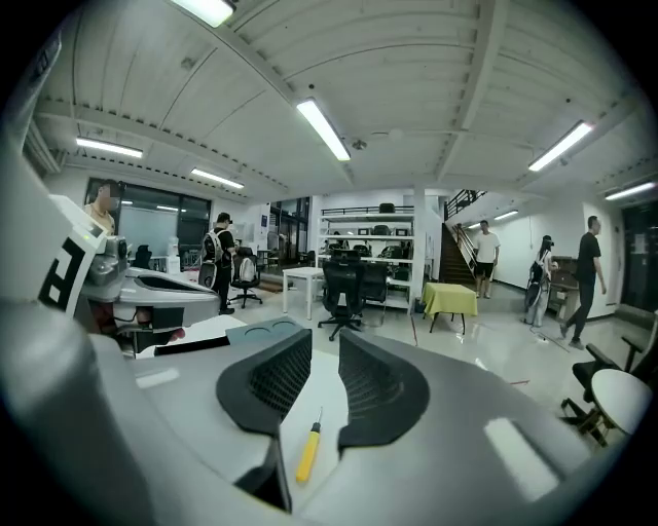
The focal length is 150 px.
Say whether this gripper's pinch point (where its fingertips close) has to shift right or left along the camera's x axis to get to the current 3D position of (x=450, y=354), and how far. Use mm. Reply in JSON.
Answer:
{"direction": "right", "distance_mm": 1440}

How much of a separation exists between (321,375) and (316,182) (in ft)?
13.559

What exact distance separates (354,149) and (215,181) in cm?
365.9

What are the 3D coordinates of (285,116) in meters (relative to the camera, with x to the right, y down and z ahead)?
(-0.562, -1.859, 1.601)

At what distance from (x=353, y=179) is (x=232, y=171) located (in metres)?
2.640

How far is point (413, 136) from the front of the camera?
178.0 centimetres

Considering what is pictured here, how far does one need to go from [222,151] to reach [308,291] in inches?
117.36

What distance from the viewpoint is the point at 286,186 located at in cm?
407.4

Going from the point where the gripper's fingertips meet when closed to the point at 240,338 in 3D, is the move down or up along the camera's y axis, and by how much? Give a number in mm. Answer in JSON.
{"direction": "down", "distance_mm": 191}

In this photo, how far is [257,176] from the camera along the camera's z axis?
3.222m

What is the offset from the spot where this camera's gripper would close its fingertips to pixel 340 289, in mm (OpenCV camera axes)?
(161, 332, 1688)

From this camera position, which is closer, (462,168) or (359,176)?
(462,168)

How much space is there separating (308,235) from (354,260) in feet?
14.120

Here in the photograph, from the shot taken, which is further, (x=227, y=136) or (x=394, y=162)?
(x=394, y=162)

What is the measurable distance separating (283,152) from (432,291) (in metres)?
3.397

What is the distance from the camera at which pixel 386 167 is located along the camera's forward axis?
2.847 metres

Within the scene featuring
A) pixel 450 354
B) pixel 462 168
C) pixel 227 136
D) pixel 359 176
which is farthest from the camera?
pixel 359 176

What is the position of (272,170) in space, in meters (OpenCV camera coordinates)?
(-1.235, -1.956, 3.131)

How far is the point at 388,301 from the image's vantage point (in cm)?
287.7

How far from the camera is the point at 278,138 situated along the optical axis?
2.058 m

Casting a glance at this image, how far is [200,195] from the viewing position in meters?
3.583

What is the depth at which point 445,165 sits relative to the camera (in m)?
2.082

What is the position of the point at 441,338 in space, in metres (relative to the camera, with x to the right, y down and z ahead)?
(1.578, 1.139, 1.719)

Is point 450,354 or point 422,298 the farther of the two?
point 422,298

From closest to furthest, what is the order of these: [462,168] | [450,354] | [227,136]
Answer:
[450,354] → [227,136] → [462,168]

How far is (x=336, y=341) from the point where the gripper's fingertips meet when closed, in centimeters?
197.3

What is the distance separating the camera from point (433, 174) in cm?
273.5
